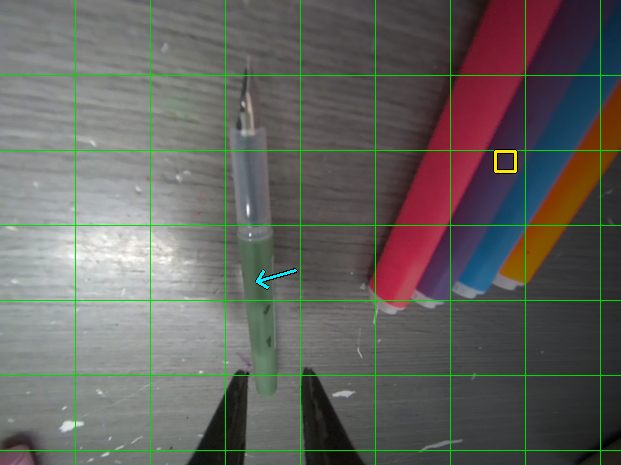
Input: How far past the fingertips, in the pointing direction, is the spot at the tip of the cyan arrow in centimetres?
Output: 1.2 centimetres
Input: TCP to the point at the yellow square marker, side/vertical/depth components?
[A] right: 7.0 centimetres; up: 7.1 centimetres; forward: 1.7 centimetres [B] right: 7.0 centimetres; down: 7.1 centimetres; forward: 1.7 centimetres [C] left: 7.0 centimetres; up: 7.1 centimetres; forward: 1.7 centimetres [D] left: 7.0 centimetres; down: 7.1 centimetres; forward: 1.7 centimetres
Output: [A]
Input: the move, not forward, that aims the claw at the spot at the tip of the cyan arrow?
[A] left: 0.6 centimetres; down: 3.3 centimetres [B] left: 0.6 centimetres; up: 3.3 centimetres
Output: [B]
